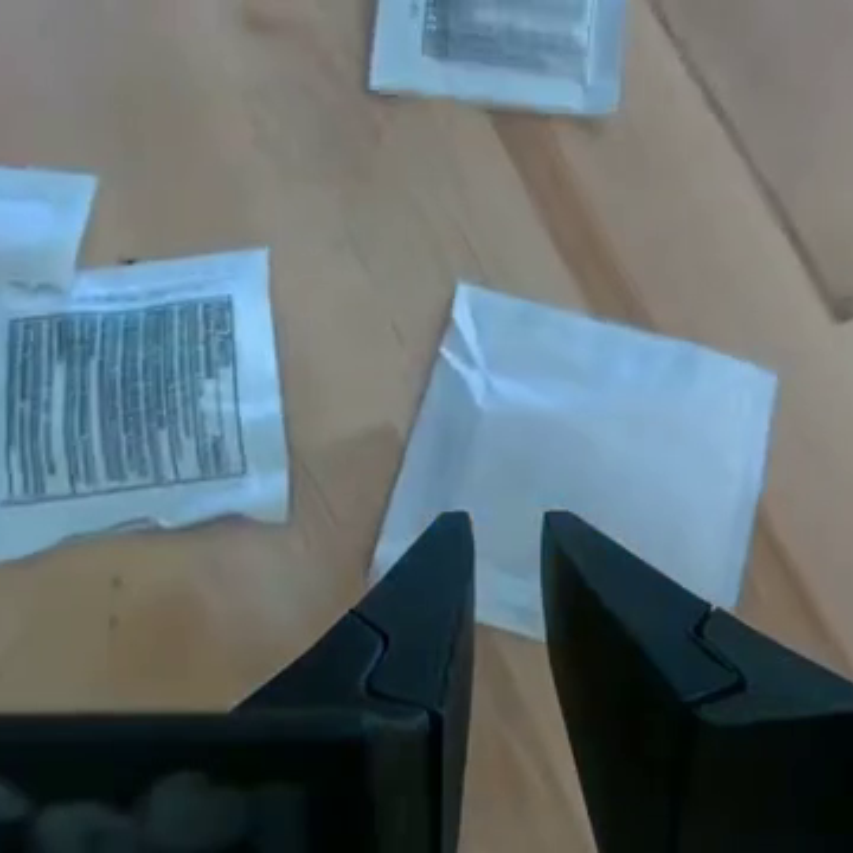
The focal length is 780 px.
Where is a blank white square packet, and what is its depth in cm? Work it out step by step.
Pixel: (593, 418)
Edge pixels: (410, 437), (751, 527)
Apparent size = sqrt((751 - 410)**2 + (527 - 437)**2) = 353 px
Real size ~ 6.5 cm
Distance = focal length * real size / apparent size = 780 * 6.5 / 353 = 14.4 cm
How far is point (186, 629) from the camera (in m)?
0.13
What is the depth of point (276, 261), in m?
0.15
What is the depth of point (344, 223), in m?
0.15
